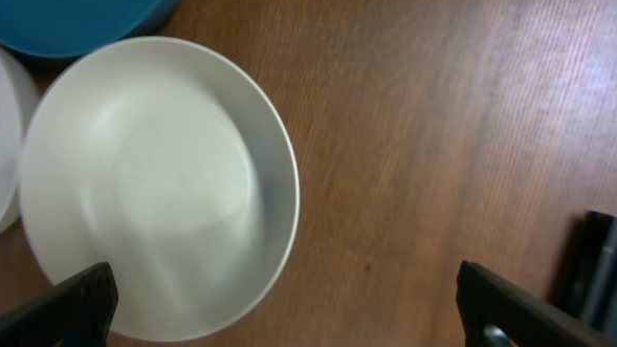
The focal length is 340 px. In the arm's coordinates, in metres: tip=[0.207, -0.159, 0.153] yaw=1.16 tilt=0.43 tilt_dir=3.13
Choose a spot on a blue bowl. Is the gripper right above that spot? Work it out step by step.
Blue bowl: at (52, 12)
Where the gripper would land: (317, 197)
Gap right in the image ≈ -0.214 m
Gap up in the image ≈ 0.147 m
Image right, in the arm's axes = (cos(yaw), sin(yaw)) = (cos(1.16), sin(1.16)) = (0.399, 0.917)
Image up, in the arm's axes = (-sin(yaw), cos(yaw)) = (-0.917, 0.399)
Move = gap right × image right + gap up × image up = -0.214 × (0.399, 0.917) + 0.147 × (-0.917, 0.399) = (-0.220, -0.138) m
Target = tip + move = (0.207, -0.159) + (-0.220, -0.138) = (-0.013, -0.297) m
Distance to move = √((-0.220)² + (-0.138)²) = 0.260 m
Lined up (within 0.02 m)? 0.260 ≥ 0.02, so no
